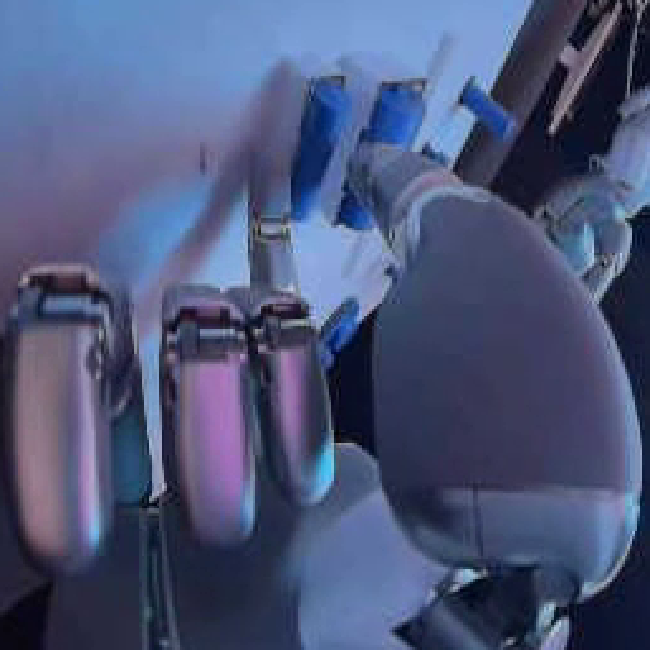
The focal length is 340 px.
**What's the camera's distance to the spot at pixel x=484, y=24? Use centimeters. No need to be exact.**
18 centimeters.

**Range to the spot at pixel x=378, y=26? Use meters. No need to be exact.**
0.12 meters.

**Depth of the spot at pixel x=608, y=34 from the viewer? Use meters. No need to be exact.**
0.91 meters.

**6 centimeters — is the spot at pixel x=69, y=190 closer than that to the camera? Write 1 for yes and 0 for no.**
0

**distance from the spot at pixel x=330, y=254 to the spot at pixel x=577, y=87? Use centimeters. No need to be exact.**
160 centimeters.

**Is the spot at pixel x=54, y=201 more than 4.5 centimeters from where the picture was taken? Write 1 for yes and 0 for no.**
1

